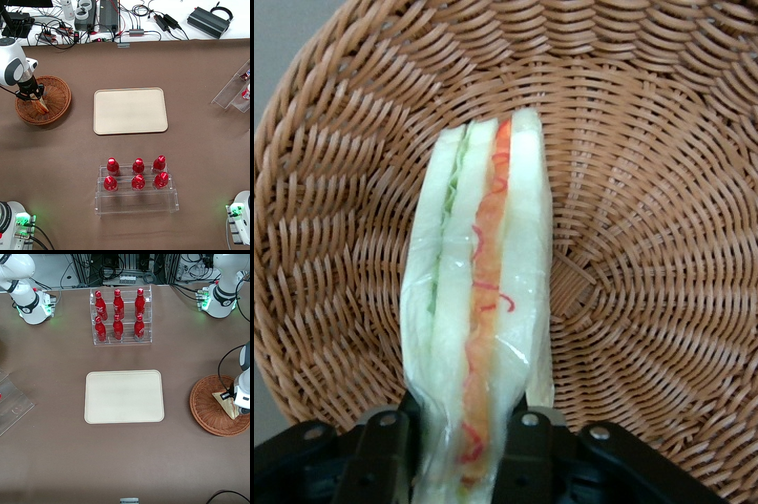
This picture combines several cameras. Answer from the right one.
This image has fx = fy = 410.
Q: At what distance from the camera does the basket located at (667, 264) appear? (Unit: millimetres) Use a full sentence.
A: The depth of the basket located at (667, 264) is 205 millimetres.
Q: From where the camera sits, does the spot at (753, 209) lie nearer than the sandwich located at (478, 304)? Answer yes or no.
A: No
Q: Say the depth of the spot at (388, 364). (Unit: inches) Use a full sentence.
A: From where the picture was taken, the spot at (388, 364) is about 9.3 inches away.
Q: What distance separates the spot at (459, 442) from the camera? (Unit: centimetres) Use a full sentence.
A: The range from the camera to the spot at (459, 442) is 12.0 centimetres.
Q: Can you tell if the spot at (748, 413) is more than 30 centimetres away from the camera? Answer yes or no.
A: No
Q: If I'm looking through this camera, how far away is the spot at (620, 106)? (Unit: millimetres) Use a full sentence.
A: In this image, the depth of the spot at (620, 106) is roughly 192 millimetres.
